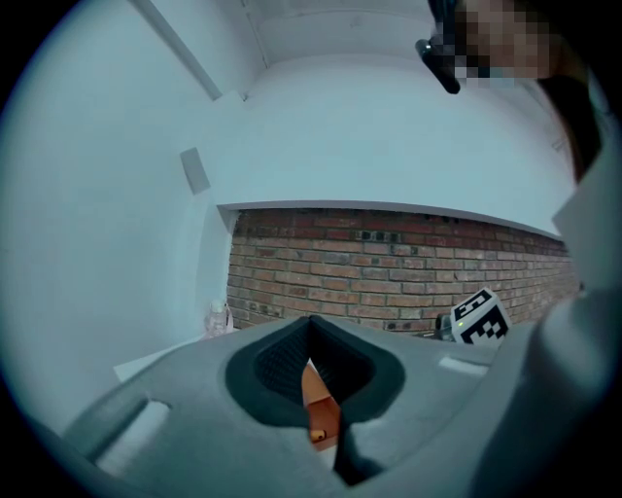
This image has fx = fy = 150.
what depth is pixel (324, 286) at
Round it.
Approx. 67 centimeters.

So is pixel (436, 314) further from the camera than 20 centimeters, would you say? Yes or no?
Yes.

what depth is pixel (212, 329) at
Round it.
Approx. 58 centimeters.

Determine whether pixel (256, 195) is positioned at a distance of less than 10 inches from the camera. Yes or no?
No.

